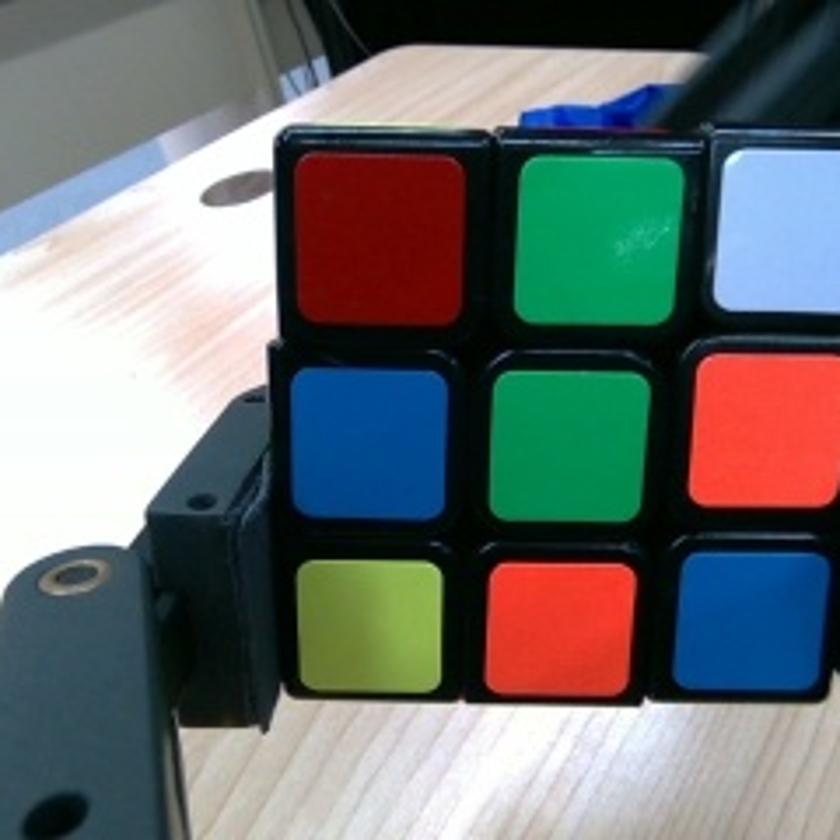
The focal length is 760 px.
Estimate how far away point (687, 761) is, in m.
0.157
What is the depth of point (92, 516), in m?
0.245
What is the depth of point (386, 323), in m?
0.078
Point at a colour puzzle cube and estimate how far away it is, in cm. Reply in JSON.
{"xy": [579, 302], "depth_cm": 7.7}
